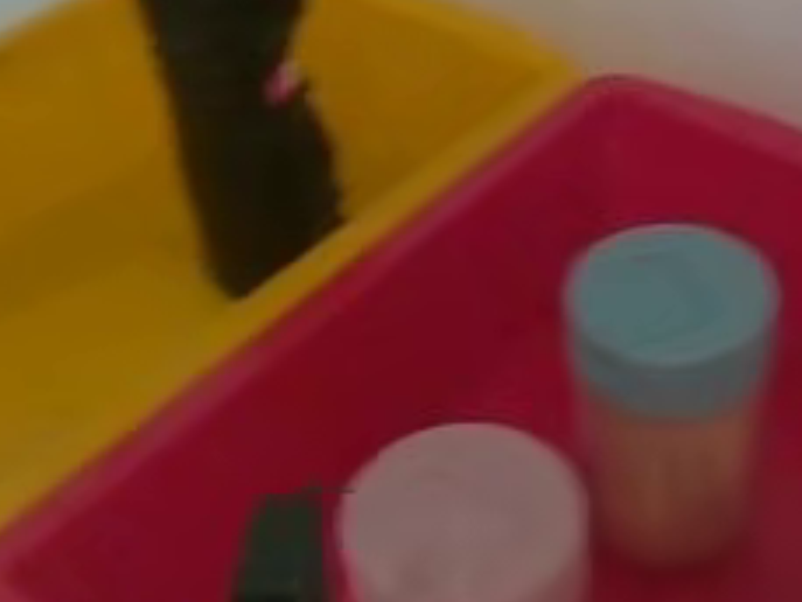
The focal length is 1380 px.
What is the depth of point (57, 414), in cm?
42.7
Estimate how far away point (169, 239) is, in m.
0.481
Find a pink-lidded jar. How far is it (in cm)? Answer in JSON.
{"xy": [464, 519], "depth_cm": 28.7}
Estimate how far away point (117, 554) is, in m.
0.333
